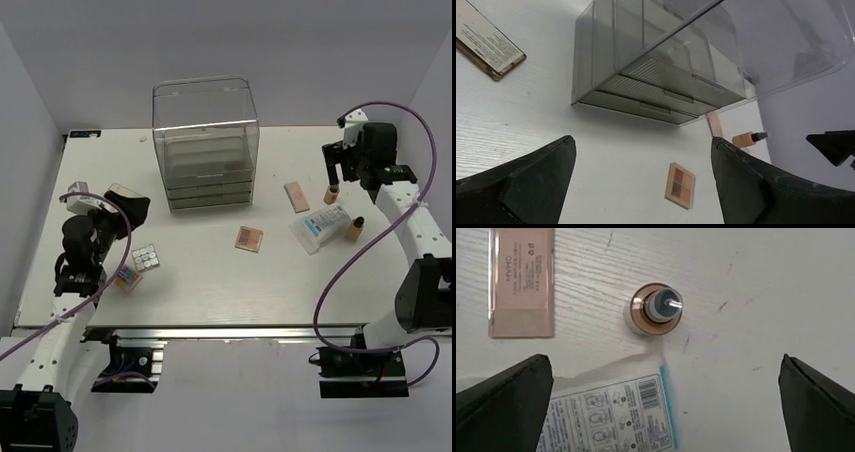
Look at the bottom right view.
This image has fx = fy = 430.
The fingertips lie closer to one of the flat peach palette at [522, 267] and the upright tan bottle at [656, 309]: the upright tan bottle.
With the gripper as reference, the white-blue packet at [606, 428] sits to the left.
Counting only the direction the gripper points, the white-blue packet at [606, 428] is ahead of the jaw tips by 4.4 cm.
